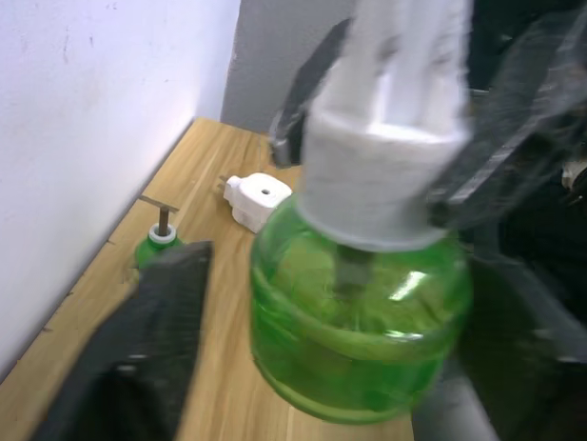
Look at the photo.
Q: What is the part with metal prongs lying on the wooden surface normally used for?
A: plugging into an electrical outlet
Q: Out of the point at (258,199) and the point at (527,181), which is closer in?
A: The point at (527,181) is closest.
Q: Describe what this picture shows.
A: A small clear bottle of green liquid with a white top is held up close to the camera, above a wooden surface with a white device and another green bottle on it.
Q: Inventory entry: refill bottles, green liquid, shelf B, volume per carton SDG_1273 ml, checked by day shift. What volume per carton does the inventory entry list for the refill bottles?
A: SDG_1273 ml
